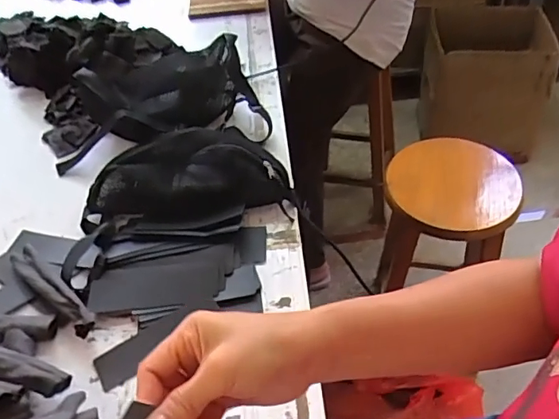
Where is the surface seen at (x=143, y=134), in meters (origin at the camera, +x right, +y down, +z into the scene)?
(-0.217, -0.120, 0.830)

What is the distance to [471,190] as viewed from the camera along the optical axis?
1.12 m

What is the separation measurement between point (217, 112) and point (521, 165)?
136.7 centimetres

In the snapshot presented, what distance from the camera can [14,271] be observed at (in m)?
0.68

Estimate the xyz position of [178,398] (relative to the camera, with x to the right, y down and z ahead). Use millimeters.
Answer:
(-62, 117, 318)

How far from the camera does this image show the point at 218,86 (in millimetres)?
891

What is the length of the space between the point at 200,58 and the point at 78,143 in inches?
10.04

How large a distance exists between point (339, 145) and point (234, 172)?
4.109ft

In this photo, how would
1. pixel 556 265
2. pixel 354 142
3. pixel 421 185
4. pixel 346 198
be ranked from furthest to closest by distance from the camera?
1. pixel 354 142
2. pixel 346 198
3. pixel 421 185
4. pixel 556 265

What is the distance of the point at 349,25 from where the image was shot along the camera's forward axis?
3.667 ft

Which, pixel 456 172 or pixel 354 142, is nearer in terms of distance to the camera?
pixel 456 172

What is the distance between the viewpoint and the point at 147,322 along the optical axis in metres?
0.62

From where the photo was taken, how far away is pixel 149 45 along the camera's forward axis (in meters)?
0.96

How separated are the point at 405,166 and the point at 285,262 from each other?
529 millimetres

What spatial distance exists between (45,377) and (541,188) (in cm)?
183.4

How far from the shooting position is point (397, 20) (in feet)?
3.81

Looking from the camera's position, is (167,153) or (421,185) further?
(421,185)

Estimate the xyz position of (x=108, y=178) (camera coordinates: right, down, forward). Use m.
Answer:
(-0.240, -0.044, 0.729)

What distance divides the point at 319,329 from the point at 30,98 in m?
0.84

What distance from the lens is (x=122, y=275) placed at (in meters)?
0.66

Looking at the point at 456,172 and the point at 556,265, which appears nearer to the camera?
the point at 556,265

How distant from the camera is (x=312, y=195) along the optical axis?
169.1 cm

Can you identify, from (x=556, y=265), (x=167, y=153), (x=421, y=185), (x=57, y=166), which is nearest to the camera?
(x=556, y=265)
